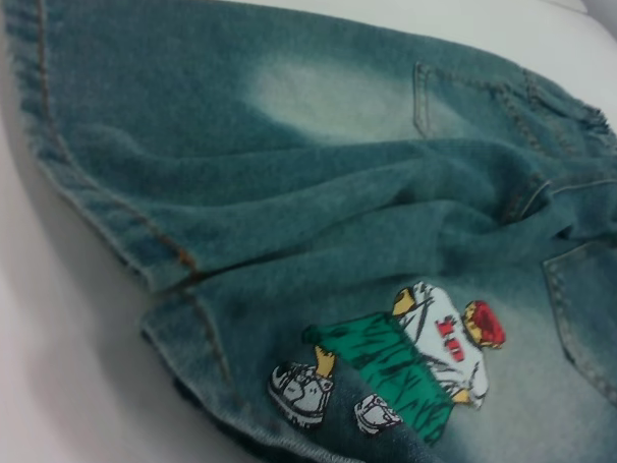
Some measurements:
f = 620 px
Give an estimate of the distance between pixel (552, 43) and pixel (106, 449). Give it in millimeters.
about 645 mm

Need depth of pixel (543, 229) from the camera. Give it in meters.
about 0.336 m

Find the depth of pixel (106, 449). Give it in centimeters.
about 18.1 cm

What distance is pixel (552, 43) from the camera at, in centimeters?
about 67.4 cm

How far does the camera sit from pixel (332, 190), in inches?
about 9.4 in

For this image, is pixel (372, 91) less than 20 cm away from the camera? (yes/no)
no

